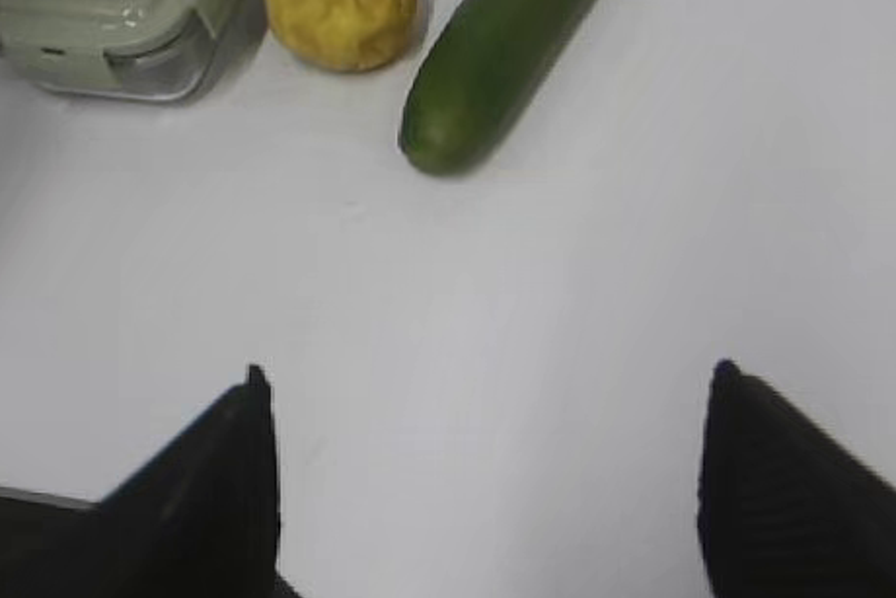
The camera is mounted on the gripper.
For the fingertips to be even with the cucumber, the arm must advance 310 millimeters.
The left/right displacement of the cucumber relative to the tool tip is 13 millimeters to the right.
